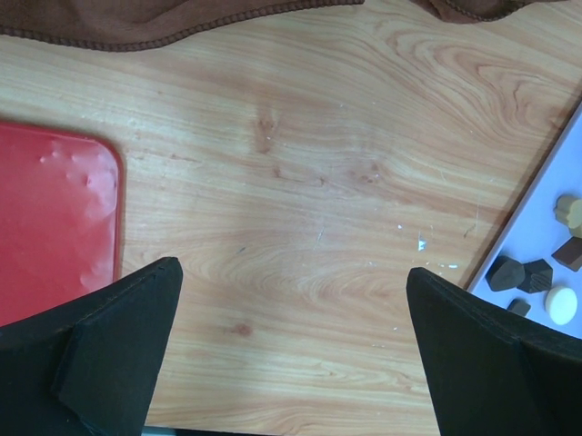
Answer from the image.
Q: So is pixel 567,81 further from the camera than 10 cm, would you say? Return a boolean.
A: true
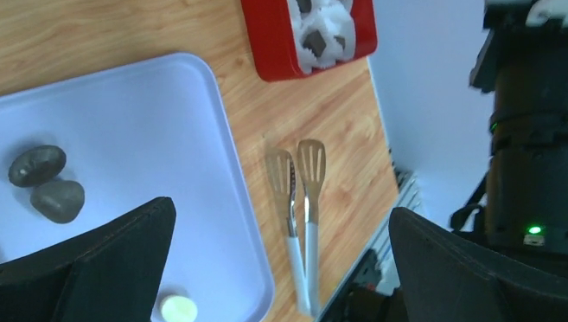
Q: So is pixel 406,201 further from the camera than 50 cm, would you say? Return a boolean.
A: true
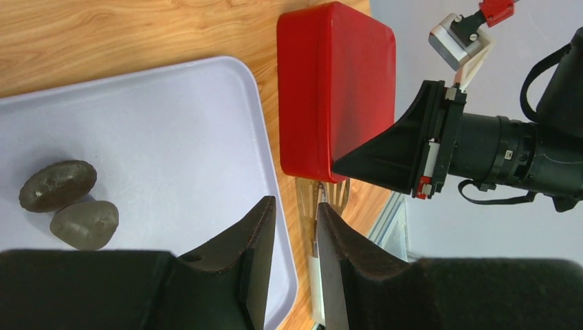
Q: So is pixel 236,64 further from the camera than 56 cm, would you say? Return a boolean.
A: false
